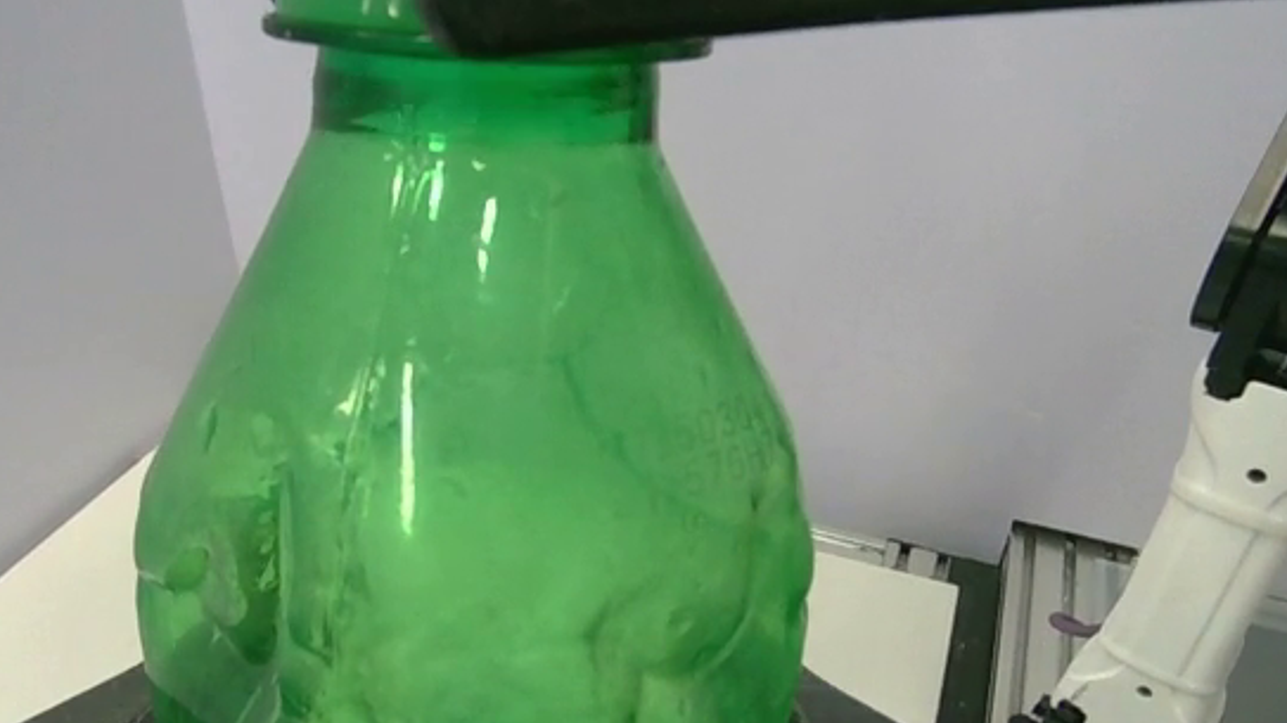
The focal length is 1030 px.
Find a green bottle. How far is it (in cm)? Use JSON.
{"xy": [472, 544], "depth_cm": 7.4}
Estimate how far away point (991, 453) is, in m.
0.798
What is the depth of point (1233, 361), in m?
0.378
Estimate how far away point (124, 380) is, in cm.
90.2
